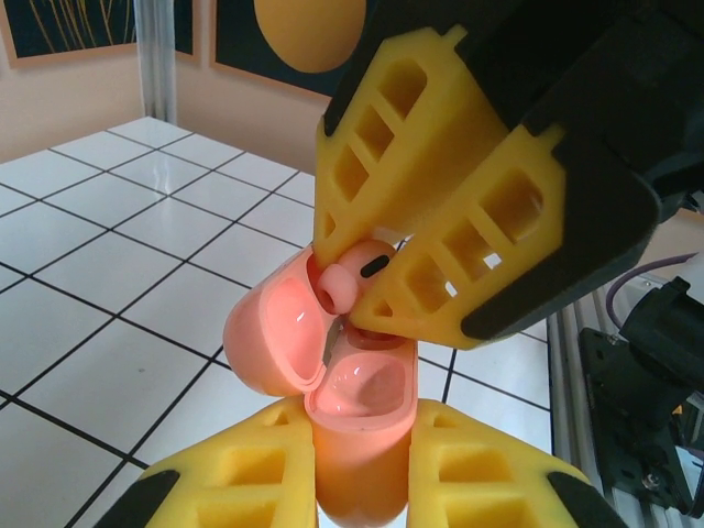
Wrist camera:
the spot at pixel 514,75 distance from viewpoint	8 centimetres
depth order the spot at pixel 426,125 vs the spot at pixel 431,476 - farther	the spot at pixel 426,125
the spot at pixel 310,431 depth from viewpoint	7 centimetres
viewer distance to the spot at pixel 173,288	43 centimetres
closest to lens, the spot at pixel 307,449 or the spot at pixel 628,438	the spot at pixel 307,449
